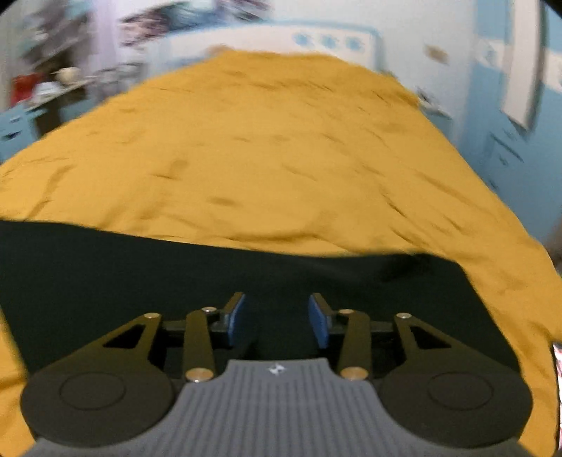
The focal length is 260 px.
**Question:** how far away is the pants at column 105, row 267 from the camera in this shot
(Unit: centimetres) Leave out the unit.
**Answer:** 25.2

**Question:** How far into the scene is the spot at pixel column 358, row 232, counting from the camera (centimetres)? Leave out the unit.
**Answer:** 30.2

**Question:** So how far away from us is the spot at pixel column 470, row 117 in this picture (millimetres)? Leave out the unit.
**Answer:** 1546

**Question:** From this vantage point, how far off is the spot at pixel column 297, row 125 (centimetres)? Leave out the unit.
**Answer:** 63.4

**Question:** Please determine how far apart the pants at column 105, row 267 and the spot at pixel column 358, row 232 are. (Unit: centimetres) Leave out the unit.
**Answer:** 29.9

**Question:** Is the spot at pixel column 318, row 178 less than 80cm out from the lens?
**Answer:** Yes

